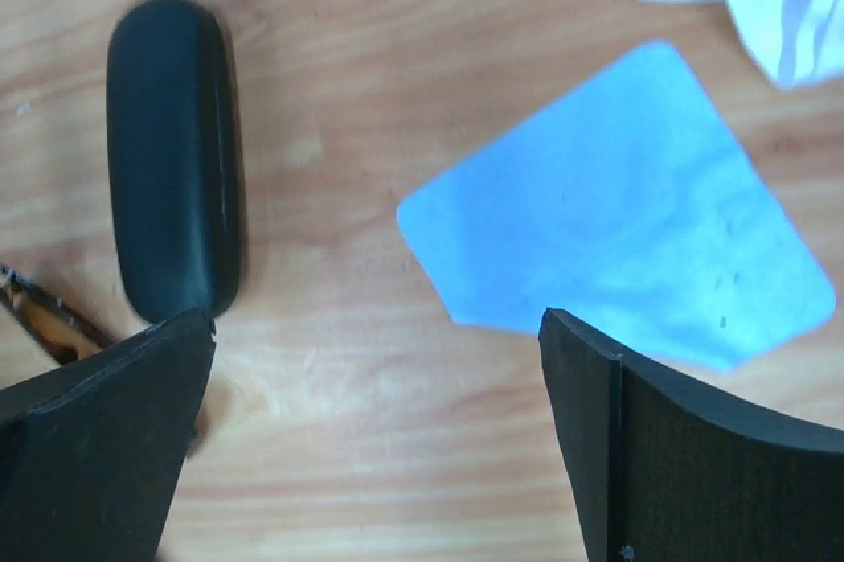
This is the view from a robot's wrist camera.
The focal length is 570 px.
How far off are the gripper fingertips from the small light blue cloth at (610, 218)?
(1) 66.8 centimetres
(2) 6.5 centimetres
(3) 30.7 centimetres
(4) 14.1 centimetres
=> (4) 14.1 centimetres
